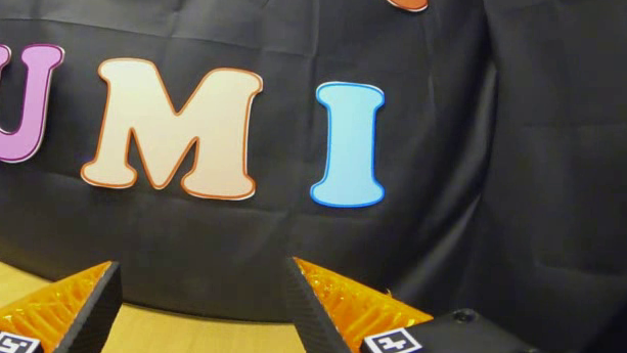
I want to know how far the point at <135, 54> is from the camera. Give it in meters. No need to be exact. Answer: It's 0.56 m away.
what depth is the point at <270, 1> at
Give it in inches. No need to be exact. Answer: Somewhere near 26 in.
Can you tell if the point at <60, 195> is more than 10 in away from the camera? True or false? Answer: True.
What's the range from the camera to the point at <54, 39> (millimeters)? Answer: Looks like 492 mm.
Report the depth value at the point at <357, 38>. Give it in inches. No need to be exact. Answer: The point at <357, 38> sits about 29 in away.
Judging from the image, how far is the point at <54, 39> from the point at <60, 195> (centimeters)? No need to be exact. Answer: Roughly 41 cm in a straight line.
